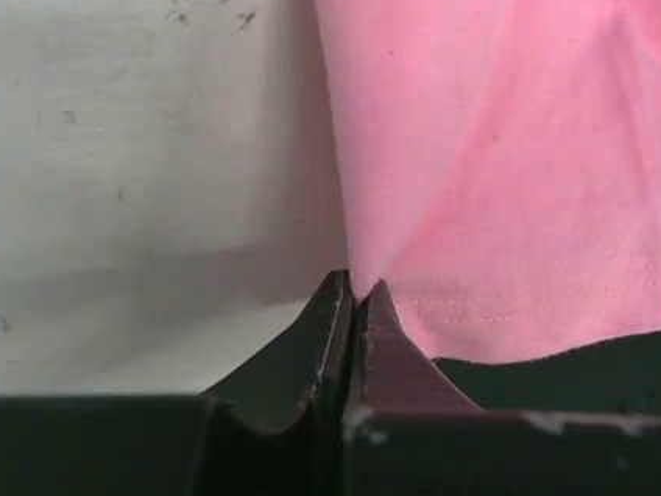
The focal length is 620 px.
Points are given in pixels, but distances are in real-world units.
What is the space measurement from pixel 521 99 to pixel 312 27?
7.0cm

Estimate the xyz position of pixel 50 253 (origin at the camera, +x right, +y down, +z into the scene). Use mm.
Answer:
(-64, 1, 144)

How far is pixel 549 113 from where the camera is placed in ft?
0.620

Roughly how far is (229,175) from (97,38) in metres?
0.045

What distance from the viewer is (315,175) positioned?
0.563 ft

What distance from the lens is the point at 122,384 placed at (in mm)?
167

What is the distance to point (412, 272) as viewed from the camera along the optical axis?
16.5 centimetres

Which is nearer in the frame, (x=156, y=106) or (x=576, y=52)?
(x=156, y=106)

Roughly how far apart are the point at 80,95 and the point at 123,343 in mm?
64

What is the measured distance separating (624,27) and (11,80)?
184 mm

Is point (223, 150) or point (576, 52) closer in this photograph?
point (223, 150)

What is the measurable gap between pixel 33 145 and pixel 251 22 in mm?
56

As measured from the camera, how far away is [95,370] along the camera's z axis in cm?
16.2

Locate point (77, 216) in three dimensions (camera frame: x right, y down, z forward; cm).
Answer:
(-5.8, -0.7, 14.4)

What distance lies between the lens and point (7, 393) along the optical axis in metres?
0.152

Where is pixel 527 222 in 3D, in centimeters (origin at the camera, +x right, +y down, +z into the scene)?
(6.0, -0.8, 18.1)

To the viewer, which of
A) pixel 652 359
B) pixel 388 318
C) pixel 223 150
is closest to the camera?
pixel 388 318

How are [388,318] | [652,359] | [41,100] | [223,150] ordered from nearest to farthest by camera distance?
1. [388,318]
2. [41,100]
3. [223,150]
4. [652,359]

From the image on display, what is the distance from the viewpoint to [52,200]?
0.140 metres

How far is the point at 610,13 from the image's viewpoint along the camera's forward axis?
19.4 cm

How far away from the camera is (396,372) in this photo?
0.283 ft

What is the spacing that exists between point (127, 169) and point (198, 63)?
30 mm

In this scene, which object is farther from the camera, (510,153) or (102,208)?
(510,153)
